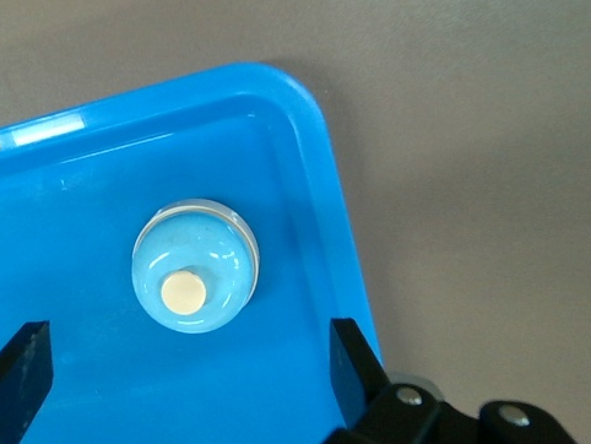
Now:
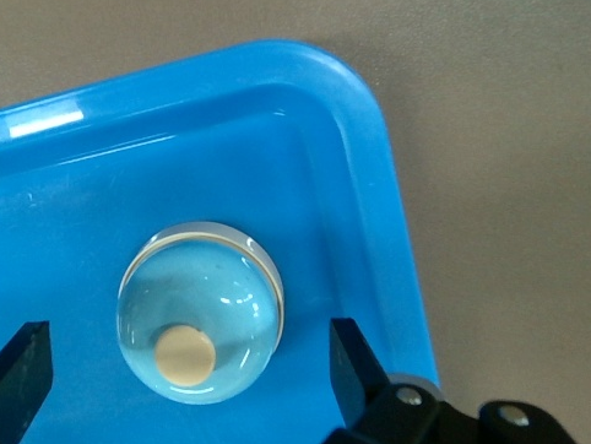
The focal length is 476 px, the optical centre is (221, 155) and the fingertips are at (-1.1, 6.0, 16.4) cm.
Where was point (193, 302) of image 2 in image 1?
[188, 255]
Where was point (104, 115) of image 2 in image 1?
[118, 120]
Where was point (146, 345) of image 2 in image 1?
[154, 288]
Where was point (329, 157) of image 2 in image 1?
[288, 148]
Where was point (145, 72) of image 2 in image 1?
[149, 88]
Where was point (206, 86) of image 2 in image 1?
[195, 97]
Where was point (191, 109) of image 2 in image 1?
[185, 114]
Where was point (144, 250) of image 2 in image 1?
[151, 221]
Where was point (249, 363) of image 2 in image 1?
[231, 301]
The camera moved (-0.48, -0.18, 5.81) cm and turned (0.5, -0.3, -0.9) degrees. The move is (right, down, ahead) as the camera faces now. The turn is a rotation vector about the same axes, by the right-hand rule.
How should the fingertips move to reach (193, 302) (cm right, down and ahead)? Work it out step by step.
Same point in image 1: (188, 255)
Lens distortion: small
Corrected for the turn = (188, 255) rotated by (-0.5, 0.3, 0.9) degrees = (189, 259)
Disparity in y = 259 - 302 = -43 px
Pixels from centre = 259 - 155 = 104 px
Depth = (focal length * move down - pixels from centre * move ahead) / disparity = (476 * (-0.18) - 104 * 5.81) / (-43) = (-85.68 - 604.24) / (-43) = -689.92 / (-43) = 16.0 cm
Right of the camera = (x - centre x) * depth / focal length = (193 - 221) * 16.0 / 476 = -0.9 cm
Down from the camera = (y - centre y) * depth / focal length = (302 - 155) * 16.0 / 476 = 4.9 cm
Offset = (right, down, depth) - fingertips = (-0.9, 4.9, 16.0) - (-1.1, 6.0, 16.4) = (0.2, -1.1, -0.4) cm
If I closed now, would that point be between the fingertips? maybe
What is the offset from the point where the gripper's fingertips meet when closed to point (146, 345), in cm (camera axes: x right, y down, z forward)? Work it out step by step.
Same point in image 1: (154, 288)
Lens distortion: small
Corrected for the turn = (154, 288) rotated by (-0.5, 0.3, 0.9) degrees = (154, 291)
Disparity in y = 291 - 345 = -54 px
Pixels from centre = 291 - 155 = 136 px
Depth = (focal length * move down - pixels from centre * move ahead) / disparity = (476 * (-0.18) - 136 * 5.81) / (-54) = (-85.68 - 790.16) / (-54) = -875.84 / (-54) = 16.2 cm
Right of the camera = (x - centre x) * depth / focal length = (146 - 221) * 16.2 / 476 = -2.6 cm
Down from the camera = (y - centre y) * depth / focal length = (345 - 155) * 16.2 / 476 = 6.5 cm
Offset = (right, down, depth) - fingertips = (-2.6, 6.5, 16.2) - (-1.1, 6.0, 16.4) = (-1.5, 0.5, -0.2) cm
If I closed now, would that point be between the fingertips? yes
